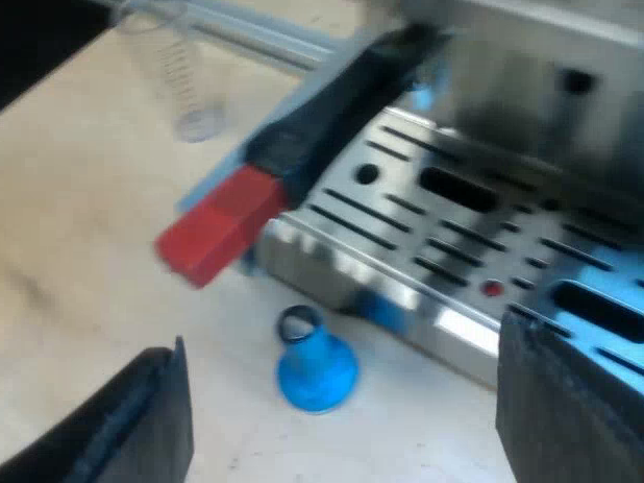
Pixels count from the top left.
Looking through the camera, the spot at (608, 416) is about 8.0 cm away.
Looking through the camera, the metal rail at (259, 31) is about 61.5 cm away.
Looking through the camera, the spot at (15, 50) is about 68.7 cm away.
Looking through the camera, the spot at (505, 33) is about 20.6 cm away.
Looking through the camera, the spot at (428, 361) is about 39.3 cm away.
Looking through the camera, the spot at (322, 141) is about 24.4 cm away.
